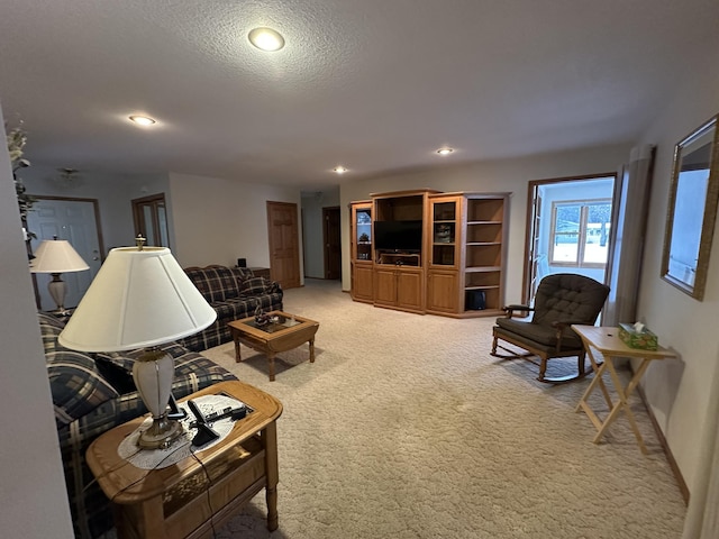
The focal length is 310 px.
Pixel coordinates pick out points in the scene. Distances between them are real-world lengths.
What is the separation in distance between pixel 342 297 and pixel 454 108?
4340 mm

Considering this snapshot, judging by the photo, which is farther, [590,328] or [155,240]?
[155,240]

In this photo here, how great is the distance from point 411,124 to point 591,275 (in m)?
6.83

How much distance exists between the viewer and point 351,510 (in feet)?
5.12

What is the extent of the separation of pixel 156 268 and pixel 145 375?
0.39 m

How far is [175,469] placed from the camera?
42.3 inches

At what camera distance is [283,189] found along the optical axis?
686 cm

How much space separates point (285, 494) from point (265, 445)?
476 millimetres

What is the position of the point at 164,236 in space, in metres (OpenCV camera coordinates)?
(-3.51, -0.60, 5.50)

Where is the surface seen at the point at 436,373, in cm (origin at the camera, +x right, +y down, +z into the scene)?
(74, 100, 294)

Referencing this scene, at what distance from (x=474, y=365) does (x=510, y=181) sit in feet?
9.89

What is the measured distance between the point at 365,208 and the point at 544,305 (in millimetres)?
3308

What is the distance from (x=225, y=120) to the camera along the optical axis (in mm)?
2742

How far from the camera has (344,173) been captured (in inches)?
213

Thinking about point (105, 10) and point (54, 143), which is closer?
point (105, 10)

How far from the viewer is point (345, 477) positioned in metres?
1.76

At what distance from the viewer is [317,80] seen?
2033 mm

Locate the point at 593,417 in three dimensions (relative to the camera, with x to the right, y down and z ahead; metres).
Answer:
(1.64, 1.04, 2.14)

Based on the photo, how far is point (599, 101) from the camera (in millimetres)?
2459

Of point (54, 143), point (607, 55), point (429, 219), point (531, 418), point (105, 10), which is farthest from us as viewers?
point (429, 219)

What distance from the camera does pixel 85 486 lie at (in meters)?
1.27

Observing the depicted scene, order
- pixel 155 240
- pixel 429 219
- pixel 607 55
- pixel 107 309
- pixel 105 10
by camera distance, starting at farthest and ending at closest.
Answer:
pixel 155 240
pixel 429 219
pixel 607 55
pixel 105 10
pixel 107 309

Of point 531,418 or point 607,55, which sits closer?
point 607,55
